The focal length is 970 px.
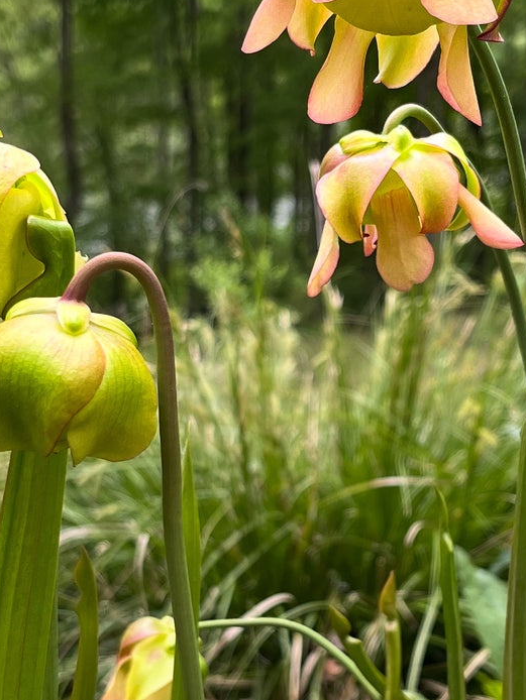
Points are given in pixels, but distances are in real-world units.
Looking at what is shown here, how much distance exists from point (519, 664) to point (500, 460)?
62.5 inches

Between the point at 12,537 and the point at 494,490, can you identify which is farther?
the point at 494,490

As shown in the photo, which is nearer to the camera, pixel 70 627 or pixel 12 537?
pixel 12 537

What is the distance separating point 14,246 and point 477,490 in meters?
1.77

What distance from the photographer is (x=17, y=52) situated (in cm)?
1285

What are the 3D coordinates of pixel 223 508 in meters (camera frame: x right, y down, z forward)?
(-0.09, 0.35, 2.11)

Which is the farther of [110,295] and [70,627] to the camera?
[110,295]

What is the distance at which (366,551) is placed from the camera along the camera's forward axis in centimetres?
202

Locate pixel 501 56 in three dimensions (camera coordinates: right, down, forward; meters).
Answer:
(2.63, -3.20, 10.98)

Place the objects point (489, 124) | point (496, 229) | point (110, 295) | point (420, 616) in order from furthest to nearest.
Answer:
1. point (489, 124)
2. point (110, 295)
3. point (420, 616)
4. point (496, 229)

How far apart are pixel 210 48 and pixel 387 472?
30.8 ft

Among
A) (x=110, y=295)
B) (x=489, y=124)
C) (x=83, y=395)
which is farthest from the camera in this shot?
(x=489, y=124)

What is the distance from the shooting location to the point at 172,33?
440 inches

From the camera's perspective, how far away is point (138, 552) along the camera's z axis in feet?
6.58

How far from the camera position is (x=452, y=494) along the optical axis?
1.98 meters

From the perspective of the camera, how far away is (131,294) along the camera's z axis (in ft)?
24.1

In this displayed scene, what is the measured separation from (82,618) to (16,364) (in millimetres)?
152

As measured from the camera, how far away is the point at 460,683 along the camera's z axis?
651 mm

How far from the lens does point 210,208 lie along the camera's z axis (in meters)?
9.78

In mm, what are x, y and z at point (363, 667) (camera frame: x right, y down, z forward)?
(73, 230, 679)

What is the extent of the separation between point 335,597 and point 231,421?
545mm

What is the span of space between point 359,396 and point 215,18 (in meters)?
9.31

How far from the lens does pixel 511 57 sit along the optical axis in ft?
39.1
